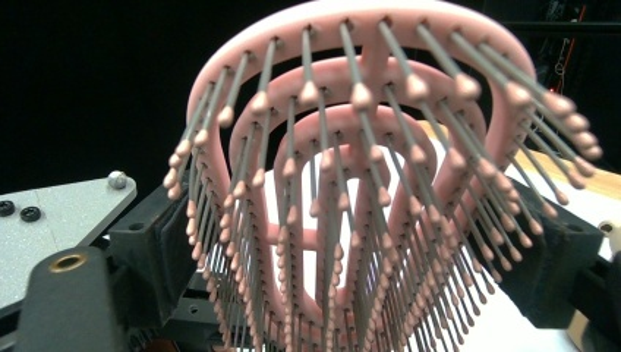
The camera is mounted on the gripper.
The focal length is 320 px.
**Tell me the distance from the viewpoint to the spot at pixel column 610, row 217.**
31.0 cm

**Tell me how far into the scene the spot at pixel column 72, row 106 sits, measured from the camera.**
86.2 cm

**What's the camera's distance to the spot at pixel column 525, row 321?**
22.8 cm

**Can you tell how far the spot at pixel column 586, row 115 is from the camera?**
143.9 cm

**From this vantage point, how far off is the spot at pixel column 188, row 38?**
93.1 cm

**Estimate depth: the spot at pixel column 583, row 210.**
32.2 cm

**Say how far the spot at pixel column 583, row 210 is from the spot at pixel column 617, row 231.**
19.3 cm

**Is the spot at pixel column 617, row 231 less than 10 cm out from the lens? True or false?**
false

